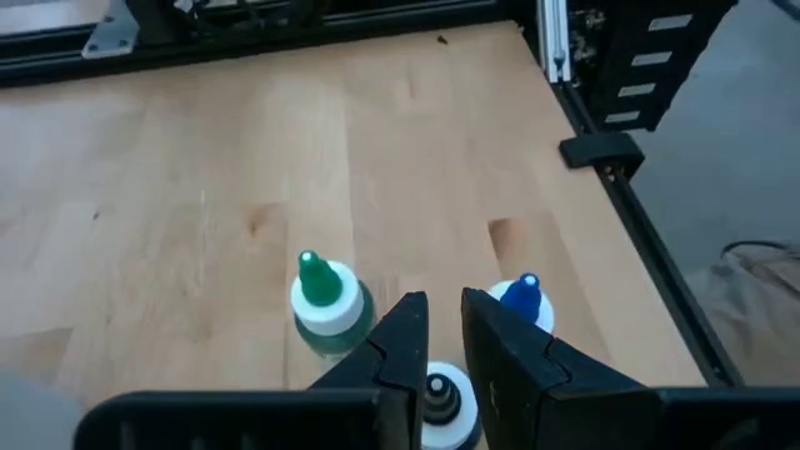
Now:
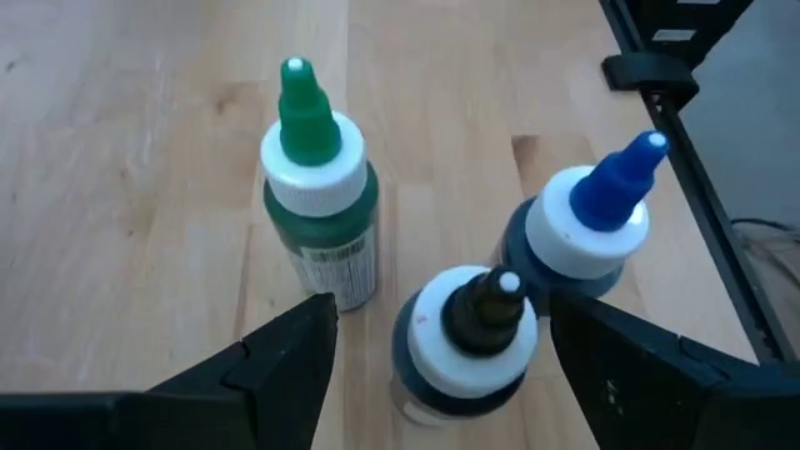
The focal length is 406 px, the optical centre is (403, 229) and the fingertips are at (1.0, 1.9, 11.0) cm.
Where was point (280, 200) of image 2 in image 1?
[307, 327]
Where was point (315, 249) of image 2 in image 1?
[333, 355]
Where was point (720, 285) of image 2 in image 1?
[673, 328]
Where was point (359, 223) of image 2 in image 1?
[362, 331]
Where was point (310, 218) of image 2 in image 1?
[328, 336]
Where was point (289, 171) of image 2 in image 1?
[311, 312]
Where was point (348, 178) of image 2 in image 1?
[349, 309]
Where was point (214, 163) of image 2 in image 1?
[252, 275]
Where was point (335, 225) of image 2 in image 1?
[345, 338]
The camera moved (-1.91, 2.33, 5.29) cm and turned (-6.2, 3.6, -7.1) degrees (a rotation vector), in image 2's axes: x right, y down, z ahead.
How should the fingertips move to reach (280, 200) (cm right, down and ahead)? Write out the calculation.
In image 1: (307, 327)
Lens distortion: small
Corrected for the turn = (307, 327) rotated by (6.2, -3.6, 7.1) degrees = (273, 269)
Shift in y = 269 - 200 = 69 px
Pixels from centre = 269 - 229 = 40 px
Depth = (focal length * move down - pixels from centre * move ahead) / shift = (406 * 2.33 - 40 * 5.29) / 69 = (945.98 - 211.6) / 69 = 734.38 / 69 = 10.6 cm
Right of the camera = (x - centre x) * depth / focal length = (280 - 403) * 10.6 / 406 = -3.2 cm
Down from the camera = (y - centre y) * depth / focal length = (200 - 229) * 10.6 / 406 = -0.8 cm
Offset = (right, down, depth) - fingertips = (-3.2, -0.8, 10.6) - (1.0, 1.9, 11.0) = (-4.2, -2.7, -0.4) cm
Would closing now pinch that exact spot? no
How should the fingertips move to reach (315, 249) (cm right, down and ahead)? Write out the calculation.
In image 1: (333, 355)
Lens distortion: small
Corrected for the turn = (333, 355) rotated by (6.2, -3.6, 7.1) degrees = (296, 299)
Shift in y = 299 - 249 = 50 px
Pixels from centre = 299 - 229 = 70 px
Depth = (focal length * move down - pixels from centre * move ahead) / shift = (406 * 2.33 - 70 * 5.29) / 50 = (945.98 - 370.3) / 50 = 575.68 / 50 = 11.5 cm
Right of the camera = (x - centre x) * depth / focal length = (315 - 403) * 11.5 / 406 = -2.5 cm
Down from the camera = (y - centre y) * depth / focal length = (249 - 229) * 11.5 / 406 = 0.6 cm
Offset = (right, down, depth) - fingertips = (-2.5, 0.6, 11.5) - (1.0, 1.9, 11.0) = (-3.5, -1.3, 0.5) cm
Would closing now pinch that exact spot? maybe
